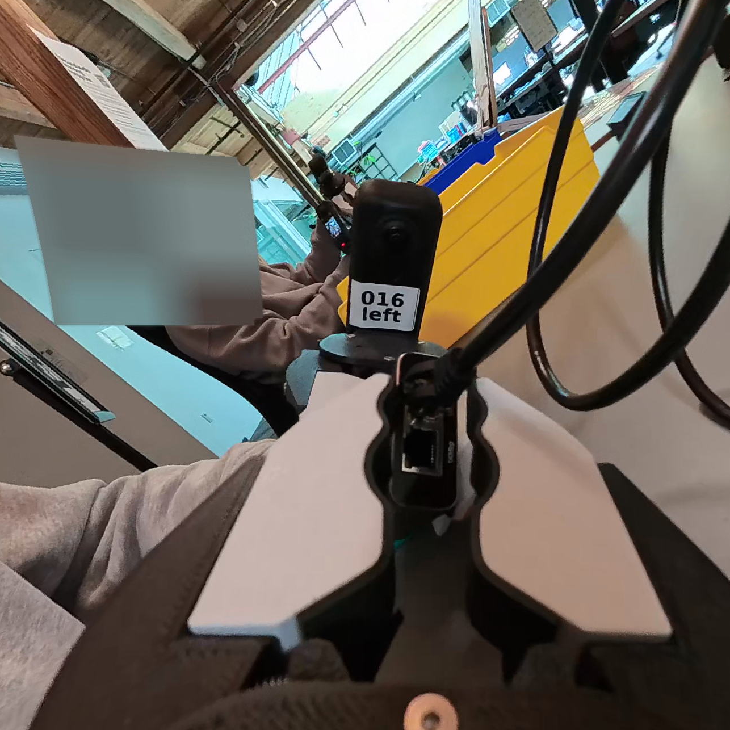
Order the black plug located at column 432, row 376 and the surface at column 620, row 603 by distance to the camera: which is closest?
surface at column 620, row 603
distance the surface at column 620, row 603 and the surface at column 621, row 628
In cm, please. Just the number.
0.4
From this vantage point, how far off is the surface at column 296, row 292? In cm, please. Just the number.
123.2
